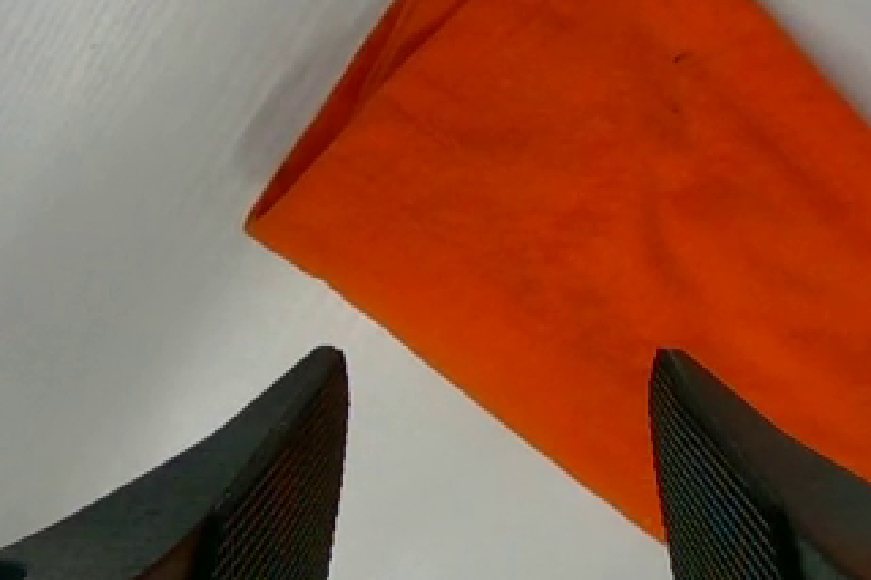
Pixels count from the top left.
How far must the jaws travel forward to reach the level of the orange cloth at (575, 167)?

11.8 cm

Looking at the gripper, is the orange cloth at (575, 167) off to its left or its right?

right

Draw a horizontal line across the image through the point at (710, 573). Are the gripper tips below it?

no

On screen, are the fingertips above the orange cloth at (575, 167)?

no

